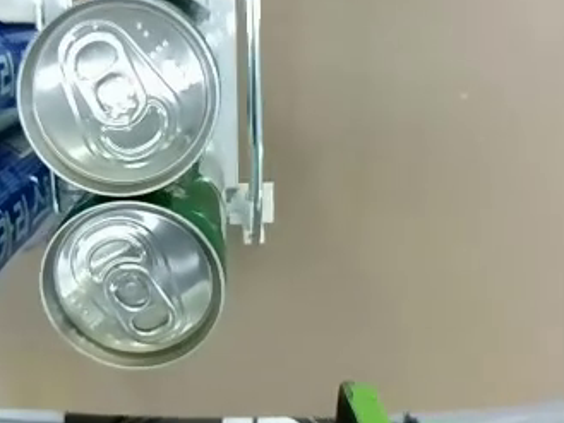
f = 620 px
<question>For this image, determine the depth of point x=223, y=57. Report lengths in centimeters. Number only.</question>
<answer>27.9</answer>
<question>which is nearer, point x=522, y=23 or point x=143, y=93</question>
<answer>point x=143, y=93</answer>
<question>What's the distance to point x=486, y=362 from the camera position? Report lengths in centimeters. Number only.</question>
<answer>35.3</answer>
<question>What is the depth value of point x=491, y=33? Report lengths in centimeters. Number only.</question>
<answer>29.2</answer>
